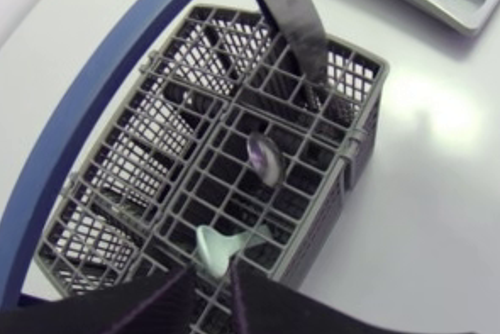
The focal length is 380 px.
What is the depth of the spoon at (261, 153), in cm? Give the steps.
True span ≈ 2.6 cm
Endpoints: (252, 134), (277, 184)
Span in pixels = sqrt((277 - 252)^2 + (184 - 134)^2) = 56 px
Depth = focal length * true span / span in pixels = 380 * 2.6 / 56 = 17.6 cm
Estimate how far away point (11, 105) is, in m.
0.474
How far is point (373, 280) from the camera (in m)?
0.279
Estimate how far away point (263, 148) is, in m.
0.178
